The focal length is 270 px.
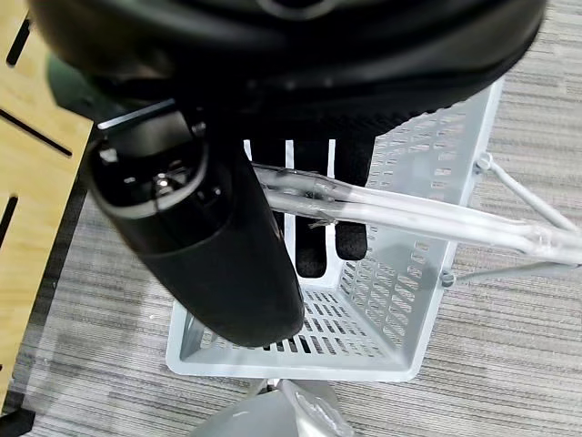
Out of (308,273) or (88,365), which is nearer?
(308,273)

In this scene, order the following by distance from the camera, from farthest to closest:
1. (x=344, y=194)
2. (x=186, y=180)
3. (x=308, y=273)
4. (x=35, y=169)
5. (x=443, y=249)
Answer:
(x=35, y=169) > (x=443, y=249) > (x=308, y=273) > (x=344, y=194) > (x=186, y=180)

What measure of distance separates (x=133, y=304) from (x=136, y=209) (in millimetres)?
662

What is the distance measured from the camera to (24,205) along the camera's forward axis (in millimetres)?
489

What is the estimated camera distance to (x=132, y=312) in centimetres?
59.8

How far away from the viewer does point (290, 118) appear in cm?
6.3

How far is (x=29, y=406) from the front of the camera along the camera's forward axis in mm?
561

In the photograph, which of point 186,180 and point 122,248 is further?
point 122,248

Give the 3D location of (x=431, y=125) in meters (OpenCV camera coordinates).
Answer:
(0.141, -0.101, 0.276)

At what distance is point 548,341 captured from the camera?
548 millimetres

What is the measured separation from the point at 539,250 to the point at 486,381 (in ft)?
1.928

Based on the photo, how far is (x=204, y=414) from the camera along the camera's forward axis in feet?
1.792

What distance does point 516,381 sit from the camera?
53.6cm

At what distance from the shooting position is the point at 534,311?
56.2 centimetres

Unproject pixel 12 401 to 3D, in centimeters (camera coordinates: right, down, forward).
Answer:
(-59.1, 37.3, 56.1)

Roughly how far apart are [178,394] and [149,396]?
0.199 ft

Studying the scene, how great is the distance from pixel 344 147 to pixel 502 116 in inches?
30.68
